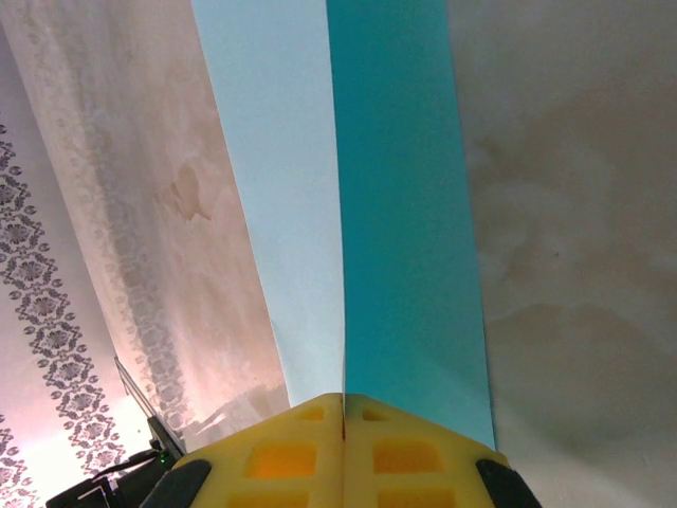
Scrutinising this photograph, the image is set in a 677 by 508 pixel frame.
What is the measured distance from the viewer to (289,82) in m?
0.115

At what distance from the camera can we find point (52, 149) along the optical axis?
0.539 metres

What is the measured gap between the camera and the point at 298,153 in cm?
12.2

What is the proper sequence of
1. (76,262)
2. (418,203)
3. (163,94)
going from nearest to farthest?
(418,203), (163,94), (76,262)

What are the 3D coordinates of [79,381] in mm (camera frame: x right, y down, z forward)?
(-435, 207, 693)

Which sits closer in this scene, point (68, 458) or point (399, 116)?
point (399, 116)

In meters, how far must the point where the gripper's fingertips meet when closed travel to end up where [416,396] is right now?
0.020

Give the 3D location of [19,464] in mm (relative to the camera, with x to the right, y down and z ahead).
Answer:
(-506, 326, 654)

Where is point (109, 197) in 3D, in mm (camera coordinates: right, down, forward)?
(-196, -52, 353)

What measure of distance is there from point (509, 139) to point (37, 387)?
808 millimetres

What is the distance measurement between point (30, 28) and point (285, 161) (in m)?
0.425

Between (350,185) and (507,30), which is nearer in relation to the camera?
(507,30)

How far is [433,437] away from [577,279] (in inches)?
1.45

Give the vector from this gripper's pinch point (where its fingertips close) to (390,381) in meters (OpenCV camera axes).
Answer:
(0.012, -0.005, 0.008)

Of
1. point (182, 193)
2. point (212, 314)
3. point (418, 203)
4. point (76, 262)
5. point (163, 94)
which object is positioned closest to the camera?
point (418, 203)

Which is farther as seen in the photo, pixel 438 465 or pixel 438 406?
pixel 438 406

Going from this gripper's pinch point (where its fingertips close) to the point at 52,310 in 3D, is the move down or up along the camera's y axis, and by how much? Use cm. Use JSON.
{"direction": "down", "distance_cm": 4.8}

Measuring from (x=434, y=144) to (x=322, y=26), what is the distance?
1.69 inches

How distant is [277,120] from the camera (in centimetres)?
12.5

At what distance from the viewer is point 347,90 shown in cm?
8.8

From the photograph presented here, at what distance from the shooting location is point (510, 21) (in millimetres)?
67

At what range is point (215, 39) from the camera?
0.139 meters

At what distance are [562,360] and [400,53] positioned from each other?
0.067m

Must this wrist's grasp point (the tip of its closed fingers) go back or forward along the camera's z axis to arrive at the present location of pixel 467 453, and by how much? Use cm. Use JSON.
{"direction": "back", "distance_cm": 2.8}

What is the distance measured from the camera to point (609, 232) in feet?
0.215

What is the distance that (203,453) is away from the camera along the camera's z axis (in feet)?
0.218

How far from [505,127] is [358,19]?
0.037 m
